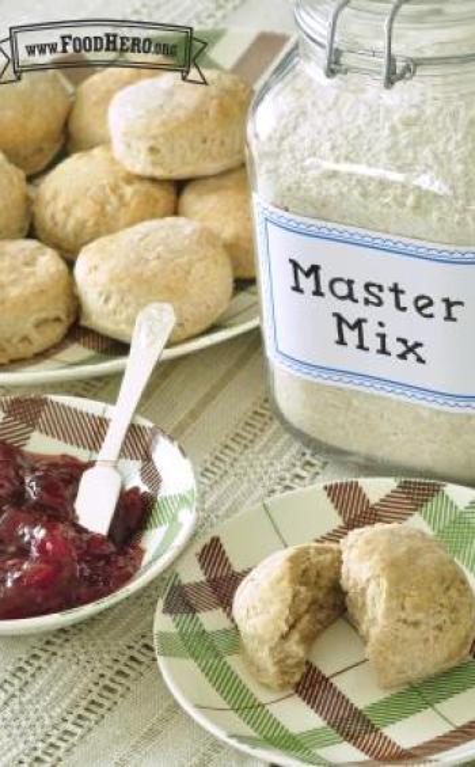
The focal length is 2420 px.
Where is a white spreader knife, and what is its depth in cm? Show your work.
Pixel: (125, 407)
Edges: (87, 527), (160, 304)
Apparent size = √((160 - 87)² + (527 - 304)²) = 235 px
Real size ≈ 9.8 cm
Depth = focal length × real size / apparent size = 2420 × 9.8 / 235 = 100.9 cm
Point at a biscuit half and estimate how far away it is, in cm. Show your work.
Pixel: (288, 610)
Edges: (258, 679), (316, 543)
Apparent size = √((316 - 258)² + (679 - 543)²) = 148 px
Real size ≈ 5.6 cm
Depth = focal length × real size / apparent size = 2420 × 5.6 / 148 = 91.6 cm
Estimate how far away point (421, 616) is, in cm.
88.7
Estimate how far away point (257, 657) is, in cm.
91.0
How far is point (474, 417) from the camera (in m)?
0.984
